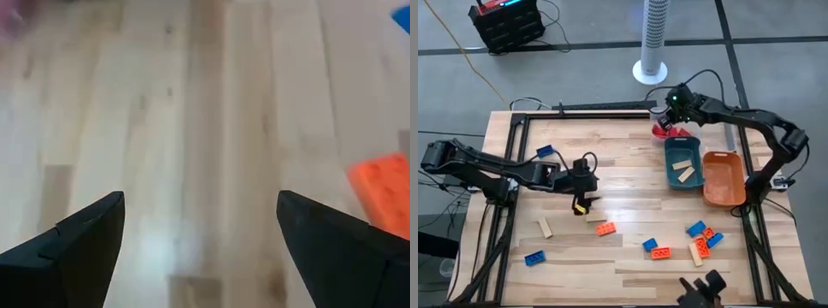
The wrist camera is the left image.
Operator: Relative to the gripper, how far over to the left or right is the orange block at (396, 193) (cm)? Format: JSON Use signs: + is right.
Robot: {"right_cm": 13}
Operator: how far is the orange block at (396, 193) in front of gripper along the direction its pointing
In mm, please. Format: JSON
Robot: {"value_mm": 65}
